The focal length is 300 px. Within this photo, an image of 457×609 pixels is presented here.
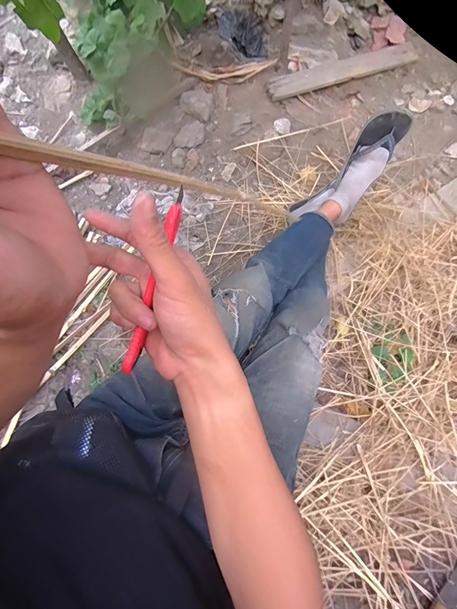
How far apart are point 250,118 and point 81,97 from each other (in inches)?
26.69

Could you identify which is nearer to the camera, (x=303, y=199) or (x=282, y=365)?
(x=282, y=365)

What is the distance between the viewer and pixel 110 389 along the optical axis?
1.525 ft

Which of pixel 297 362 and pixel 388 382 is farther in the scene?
pixel 388 382

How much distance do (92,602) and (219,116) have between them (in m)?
1.290

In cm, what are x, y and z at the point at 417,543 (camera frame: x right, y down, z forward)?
(38.9, 49.2, 62.3)

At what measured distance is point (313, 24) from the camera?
1184 mm

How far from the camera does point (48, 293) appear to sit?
14.6 cm

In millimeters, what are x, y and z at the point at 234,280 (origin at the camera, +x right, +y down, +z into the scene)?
(12, -51, 635)

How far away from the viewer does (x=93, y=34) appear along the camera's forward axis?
97.8 centimetres

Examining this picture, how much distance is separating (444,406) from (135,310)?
0.805 metres

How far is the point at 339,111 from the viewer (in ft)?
3.672

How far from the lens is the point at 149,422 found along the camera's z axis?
44.7 centimetres

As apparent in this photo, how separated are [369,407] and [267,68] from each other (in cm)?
124.4

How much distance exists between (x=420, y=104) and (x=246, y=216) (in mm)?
768

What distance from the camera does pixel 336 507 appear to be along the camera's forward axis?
64.8cm

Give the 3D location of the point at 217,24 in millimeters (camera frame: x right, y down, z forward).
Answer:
(-42, -1105, 1193)

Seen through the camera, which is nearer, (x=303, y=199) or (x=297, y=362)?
(x=297, y=362)

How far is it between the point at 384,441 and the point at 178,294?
0.696 m

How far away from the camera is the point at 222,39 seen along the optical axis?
3.925ft

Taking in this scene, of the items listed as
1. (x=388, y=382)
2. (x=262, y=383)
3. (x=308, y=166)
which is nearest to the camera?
(x=262, y=383)

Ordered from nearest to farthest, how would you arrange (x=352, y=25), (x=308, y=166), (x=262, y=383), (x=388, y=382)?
1. (x=262, y=383)
2. (x=388, y=382)
3. (x=308, y=166)
4. (x=352, y=25)

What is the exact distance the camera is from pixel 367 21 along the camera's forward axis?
116.4cm
